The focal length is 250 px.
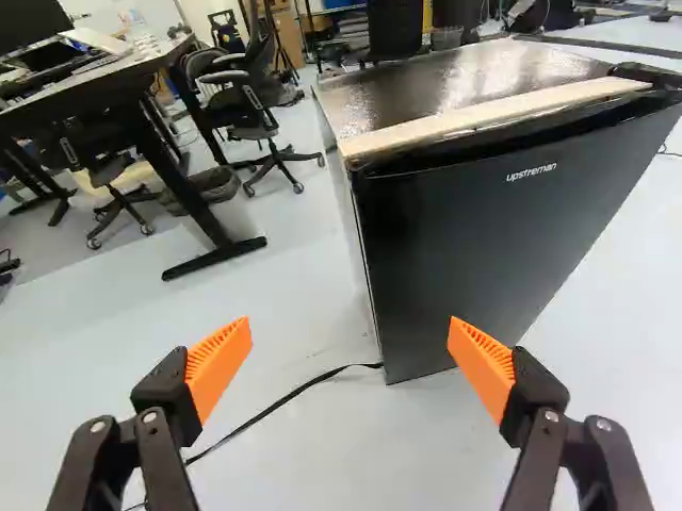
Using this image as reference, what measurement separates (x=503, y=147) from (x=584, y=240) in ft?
1.07

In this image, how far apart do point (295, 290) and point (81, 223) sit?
194.1cm

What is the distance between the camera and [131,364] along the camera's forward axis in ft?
3.22

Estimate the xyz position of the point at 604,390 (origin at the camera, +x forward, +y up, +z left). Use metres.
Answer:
(0.758, -0.380, -0.774)

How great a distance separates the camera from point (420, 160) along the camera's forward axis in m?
0.30

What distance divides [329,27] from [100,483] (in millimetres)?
5086

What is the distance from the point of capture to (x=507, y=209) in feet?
1.23

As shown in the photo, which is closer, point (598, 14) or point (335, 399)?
point (335, 399)

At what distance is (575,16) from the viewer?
3580 mm

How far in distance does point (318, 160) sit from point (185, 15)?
9.662 ft

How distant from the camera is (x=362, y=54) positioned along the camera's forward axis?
3.40 metres

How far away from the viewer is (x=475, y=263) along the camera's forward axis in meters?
0.45

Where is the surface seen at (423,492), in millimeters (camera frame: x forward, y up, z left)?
(637, -575, -182)

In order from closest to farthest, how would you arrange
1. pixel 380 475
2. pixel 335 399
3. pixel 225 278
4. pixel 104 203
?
pixel 380 475
pixel 335 399
pixel 225 278
pixel 104 203

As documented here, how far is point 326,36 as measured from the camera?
375.3cm

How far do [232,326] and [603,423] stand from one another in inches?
7.47

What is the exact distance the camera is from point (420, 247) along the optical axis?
1.293 ft

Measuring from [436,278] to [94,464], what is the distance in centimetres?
45.1

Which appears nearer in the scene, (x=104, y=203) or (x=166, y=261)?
(x=166, y=261)

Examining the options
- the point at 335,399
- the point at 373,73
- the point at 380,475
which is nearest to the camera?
the point at 373,73

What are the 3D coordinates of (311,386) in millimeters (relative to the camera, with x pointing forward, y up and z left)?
(852, -405, 135)

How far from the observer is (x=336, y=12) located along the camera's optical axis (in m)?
3.51

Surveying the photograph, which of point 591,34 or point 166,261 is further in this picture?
point 591,34
